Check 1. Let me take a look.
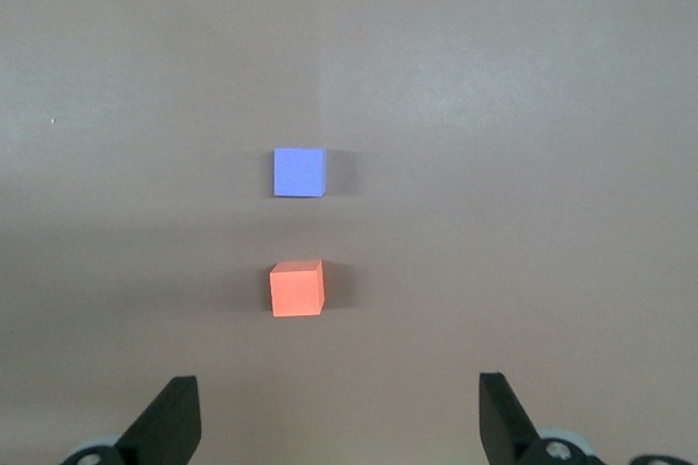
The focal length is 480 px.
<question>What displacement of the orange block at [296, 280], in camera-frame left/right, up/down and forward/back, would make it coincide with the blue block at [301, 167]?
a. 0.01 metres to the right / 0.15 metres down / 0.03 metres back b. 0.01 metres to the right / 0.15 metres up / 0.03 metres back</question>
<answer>b</answer>
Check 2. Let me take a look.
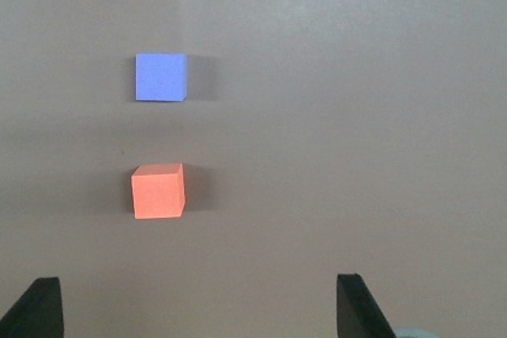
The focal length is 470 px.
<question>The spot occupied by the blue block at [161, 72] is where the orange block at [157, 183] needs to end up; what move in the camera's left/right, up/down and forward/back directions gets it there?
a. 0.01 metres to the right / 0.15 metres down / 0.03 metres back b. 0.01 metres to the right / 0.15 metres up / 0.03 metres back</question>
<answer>b</answer>
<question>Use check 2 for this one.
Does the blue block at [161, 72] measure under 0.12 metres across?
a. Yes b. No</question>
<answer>a</answer>
